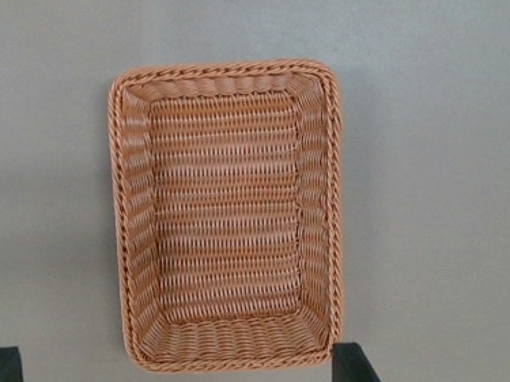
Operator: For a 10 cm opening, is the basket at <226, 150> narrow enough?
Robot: No
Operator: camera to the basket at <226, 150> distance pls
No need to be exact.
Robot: It's about 61 cm away.
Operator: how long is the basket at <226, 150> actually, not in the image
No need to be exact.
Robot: Maybe 33 cm.
